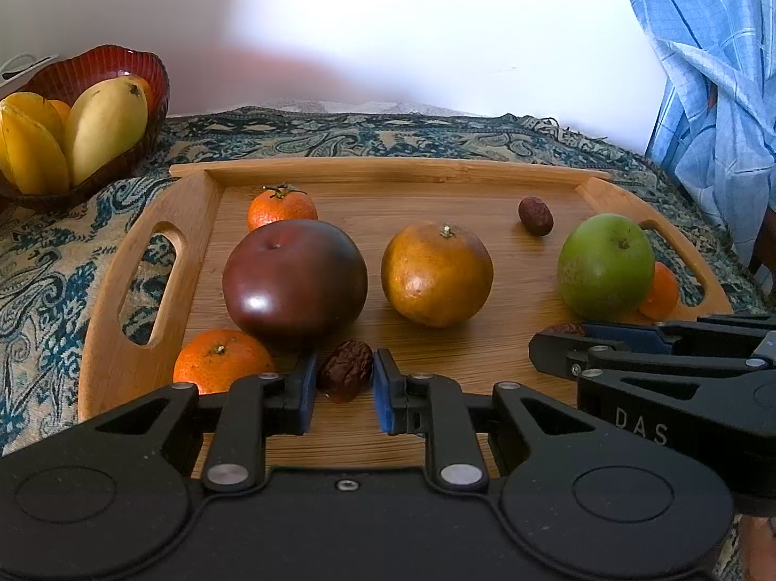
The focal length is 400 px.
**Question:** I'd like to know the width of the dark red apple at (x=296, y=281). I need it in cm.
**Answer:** 6.4 centimeters

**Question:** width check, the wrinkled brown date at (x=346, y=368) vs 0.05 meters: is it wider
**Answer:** nope

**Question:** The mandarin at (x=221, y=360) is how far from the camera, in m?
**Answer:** 0.137 meters

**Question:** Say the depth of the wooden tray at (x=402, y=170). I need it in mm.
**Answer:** 295 millimeters

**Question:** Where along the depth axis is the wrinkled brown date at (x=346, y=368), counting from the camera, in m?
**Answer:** 0.153 meters

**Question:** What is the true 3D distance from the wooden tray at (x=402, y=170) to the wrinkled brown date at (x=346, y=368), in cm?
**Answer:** 18.5 centimeters

